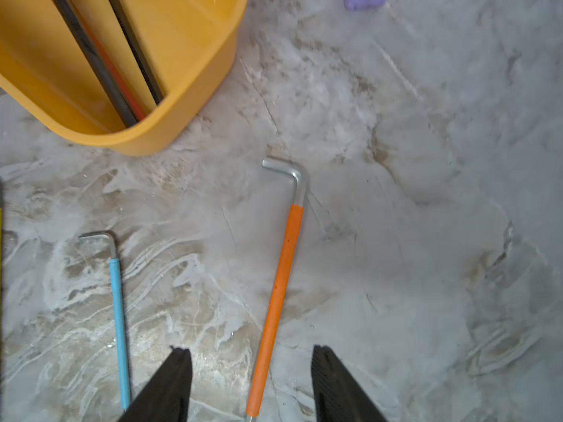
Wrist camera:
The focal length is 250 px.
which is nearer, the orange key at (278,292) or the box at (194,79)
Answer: box
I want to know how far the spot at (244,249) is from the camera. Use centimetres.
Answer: 21.3
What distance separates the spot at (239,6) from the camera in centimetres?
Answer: 15.8
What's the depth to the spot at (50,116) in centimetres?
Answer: 13.8
